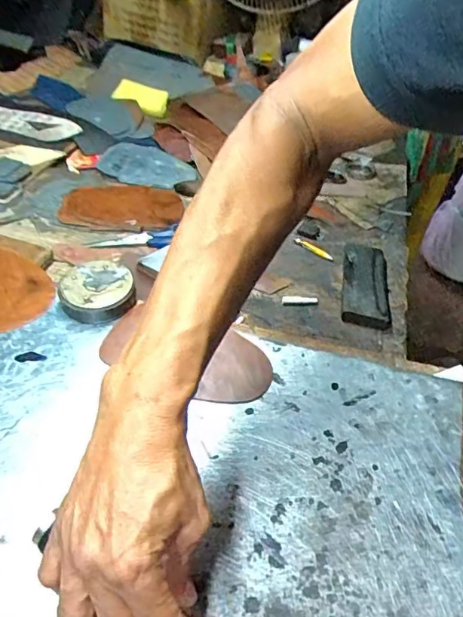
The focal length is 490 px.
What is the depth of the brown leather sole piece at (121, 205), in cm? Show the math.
Endpoints: (59, 207), (184, 207)
Actual size ≈ 18.0 cm
Size in the image = 184 - 59 = 125 px
Depth = focal length · actual size / size in the image = 490 · 18.0 / 125 = 70.6 cm
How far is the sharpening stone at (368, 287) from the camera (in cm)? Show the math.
Endpoints: (365, 245), (365, 327)
Actual size ≈ 10.3 cm
Size in the image = 327 - 245 = 82 px
Depth = focal length · actual size / size in the image = 490 · 10.3 / 82 = 61.5 cm
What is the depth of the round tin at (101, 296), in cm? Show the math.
Endpoints: (57, 292), (135, 292)
Actual size ≈ 8.3 cm
Size in the image = 135 - 57 = 78 px
Depth = focal length · actual size / size in the image = 490 · 8.3 / 78 = 52.1 cm
